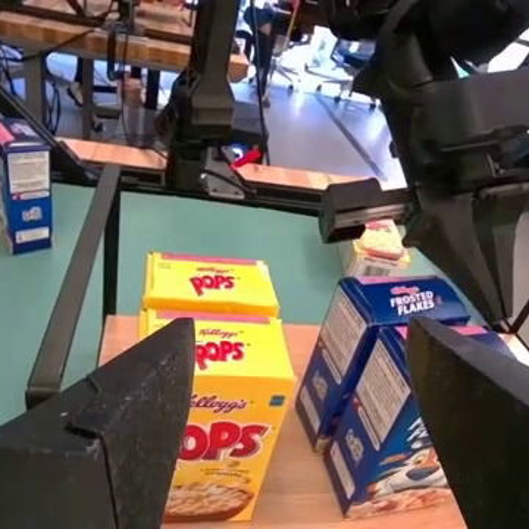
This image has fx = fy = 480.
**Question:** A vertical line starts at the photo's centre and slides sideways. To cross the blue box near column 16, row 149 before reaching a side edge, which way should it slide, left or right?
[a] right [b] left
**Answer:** [b] left

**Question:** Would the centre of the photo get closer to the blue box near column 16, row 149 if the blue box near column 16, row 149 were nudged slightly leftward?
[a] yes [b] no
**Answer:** [b] no

